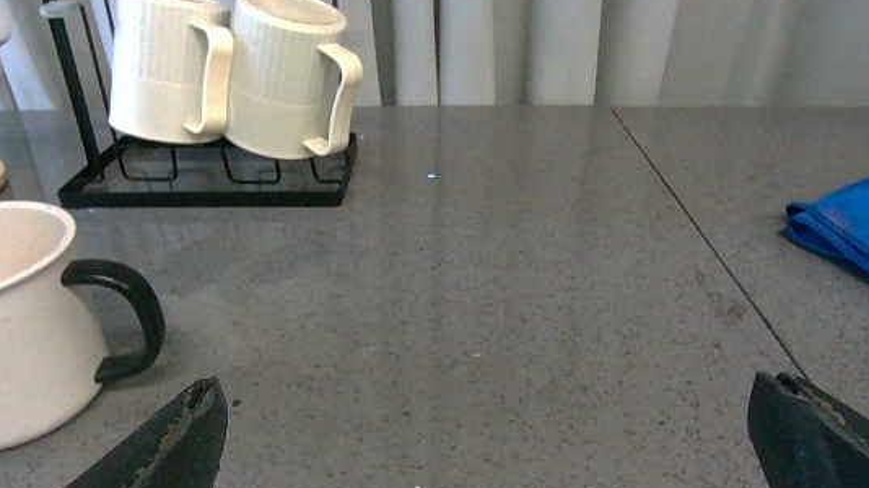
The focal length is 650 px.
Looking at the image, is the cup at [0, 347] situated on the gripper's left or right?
Left.

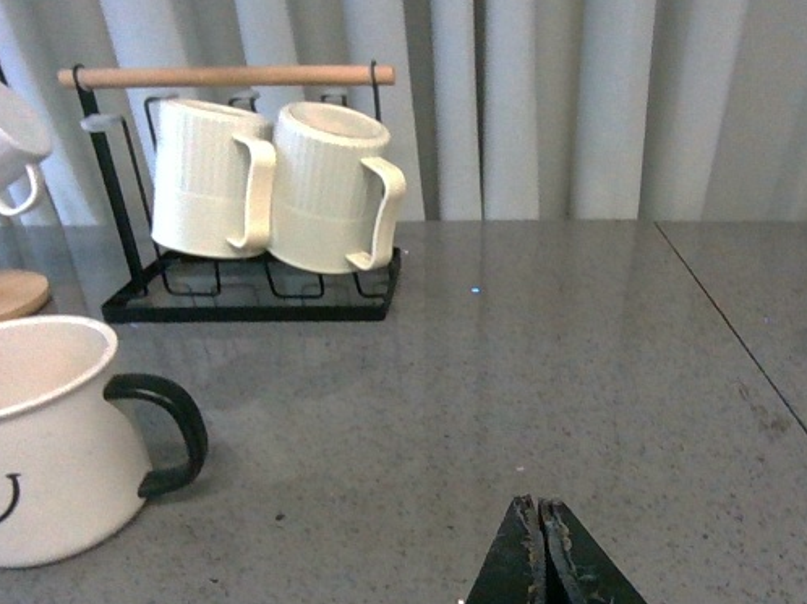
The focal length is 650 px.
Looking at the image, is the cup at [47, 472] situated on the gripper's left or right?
Left.

